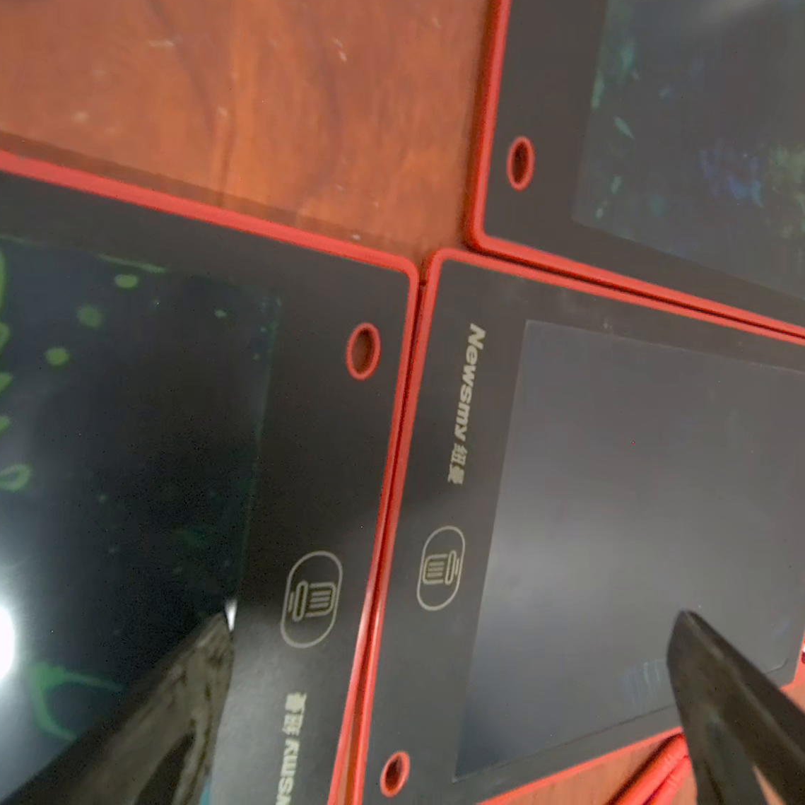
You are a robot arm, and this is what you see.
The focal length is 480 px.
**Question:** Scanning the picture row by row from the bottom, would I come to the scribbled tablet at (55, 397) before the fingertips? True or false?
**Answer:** False.

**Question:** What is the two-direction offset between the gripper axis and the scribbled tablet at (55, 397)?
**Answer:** Left 6.8 cm / up 5.0 cm.

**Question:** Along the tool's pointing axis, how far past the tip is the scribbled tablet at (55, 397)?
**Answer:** 0.6 cm.

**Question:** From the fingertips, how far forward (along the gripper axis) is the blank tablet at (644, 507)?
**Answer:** 6.0 cm.

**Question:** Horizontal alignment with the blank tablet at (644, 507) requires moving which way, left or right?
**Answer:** Right.

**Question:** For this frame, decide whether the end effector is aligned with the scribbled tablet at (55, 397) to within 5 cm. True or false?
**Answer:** False.

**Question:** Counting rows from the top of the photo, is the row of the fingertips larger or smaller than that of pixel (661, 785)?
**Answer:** Smaller.

